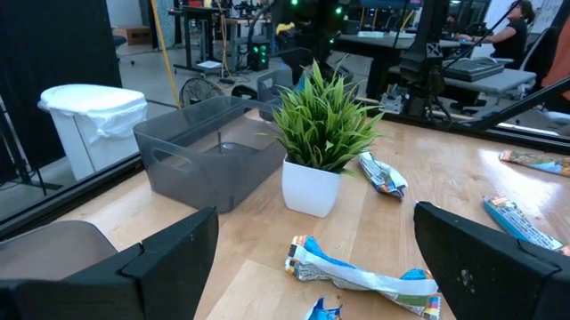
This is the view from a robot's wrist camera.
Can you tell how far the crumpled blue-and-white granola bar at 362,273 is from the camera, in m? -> 0.237 m
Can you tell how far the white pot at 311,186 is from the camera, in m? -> 0.321 m
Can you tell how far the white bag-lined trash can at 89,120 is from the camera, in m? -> 1.270 m
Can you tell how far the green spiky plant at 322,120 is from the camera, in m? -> 0.297 m
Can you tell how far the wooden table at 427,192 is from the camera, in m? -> 0.419 m
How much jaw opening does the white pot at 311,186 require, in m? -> 0.064 m
